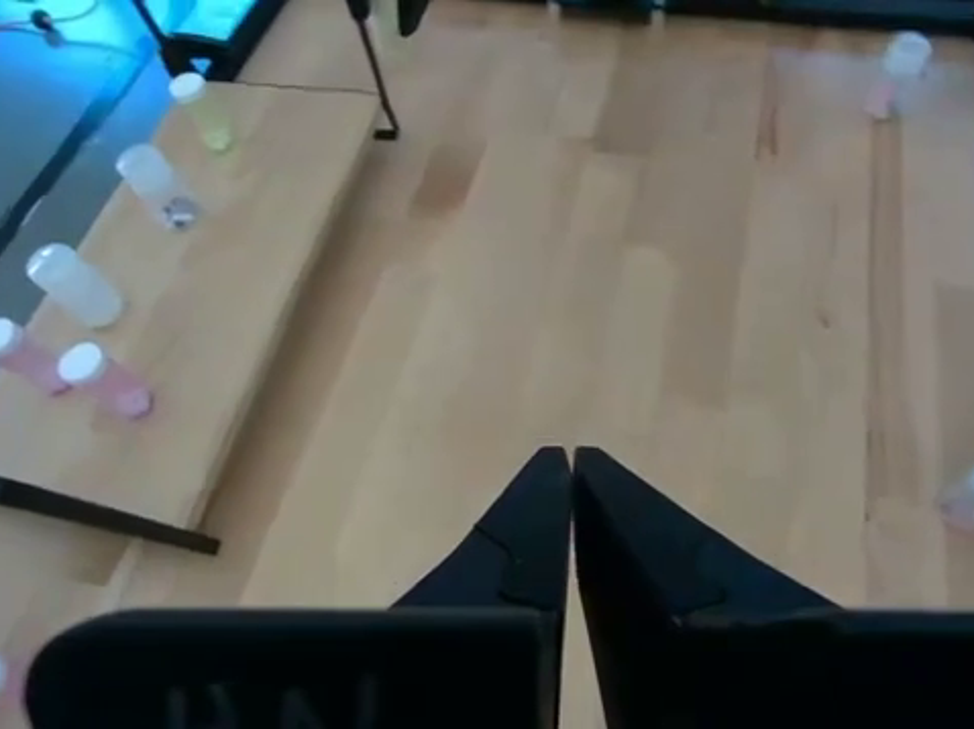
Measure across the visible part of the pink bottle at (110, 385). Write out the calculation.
Real size: about 6.5 cm
Opposite edges: (66, 352), (146, 412)
Size in pixels = sqrt((146 - 66)^2 + (412 - 352)^2) = 100 px
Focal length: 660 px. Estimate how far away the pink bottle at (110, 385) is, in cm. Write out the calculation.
Distance from the camera = focal length * real size / size in pixels = 660 * 6.5 / 100 = 42.9 cm
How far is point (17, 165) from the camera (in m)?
1.994
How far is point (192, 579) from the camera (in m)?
0.437
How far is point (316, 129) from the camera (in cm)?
57.1
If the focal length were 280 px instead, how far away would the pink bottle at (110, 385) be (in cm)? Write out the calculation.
Distance from the camera = focal length * real size / size in pixels = 280 * 6.5 / 100 = 18.2 cm
